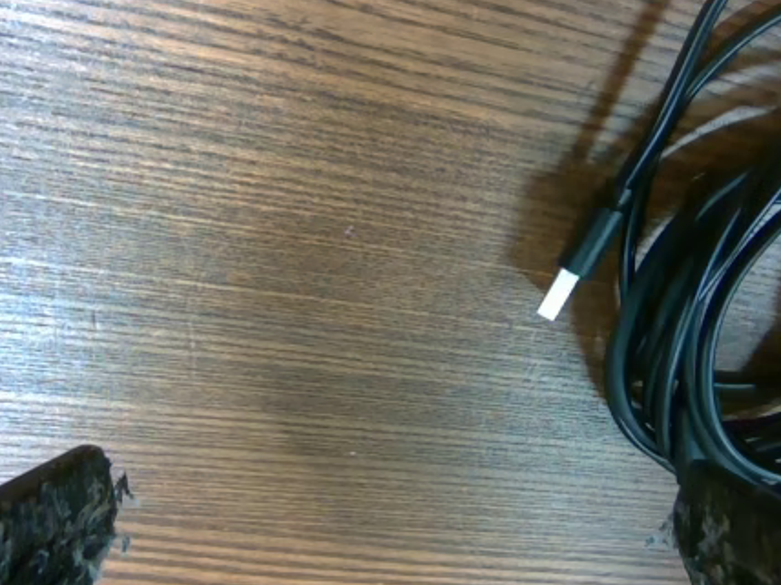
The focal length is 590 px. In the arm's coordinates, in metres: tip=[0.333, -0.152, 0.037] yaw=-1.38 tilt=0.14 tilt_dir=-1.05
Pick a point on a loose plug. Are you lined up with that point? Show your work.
Loose plug: at (581, 268)
Spot straight below the gripper: (371, 333)
Error right in the image ≈ 0.048 m
Error up in the image ≈ 0.016 m
Image right, in the arm's axes = (cos(yaw), sin(yaw)) = (cos(-1.38), sin(-1.38)) = (0.190, -0.982)
Image up, in the arm's axes = (-sin(yaw), cos(yaw)) = (0.982, 0.190)
Move = error right × image right + error up × image up = 0.048 × (0.190, -0.982) + 0.016 × (0.982, 0.190) = (0.025, -0.044) m
Target = tip + move = (0.333, -0.152) + (0.025, -0.044) = (0.358, -0.196) m
Distance to move = √(0.025² + (-0.044)²) = 0.051 m
Lined up (within 0.02 m)? 0.051 ≥ 0.02, so no
